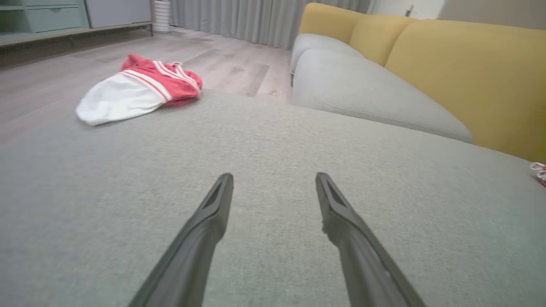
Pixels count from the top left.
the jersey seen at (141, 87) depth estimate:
32.4 centimetres
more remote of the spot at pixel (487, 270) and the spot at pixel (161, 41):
the spot at pixel (161, 41)
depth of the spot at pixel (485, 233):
22.6 centimetres
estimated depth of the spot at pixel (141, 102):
31.8 centimetres
